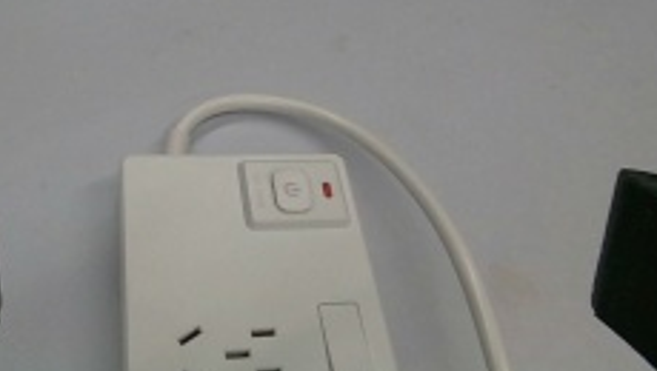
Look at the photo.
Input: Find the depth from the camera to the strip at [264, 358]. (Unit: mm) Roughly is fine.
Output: 192 mm
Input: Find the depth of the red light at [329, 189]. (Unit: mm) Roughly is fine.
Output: 231 mm
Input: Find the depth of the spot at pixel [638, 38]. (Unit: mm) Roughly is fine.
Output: 380 mm
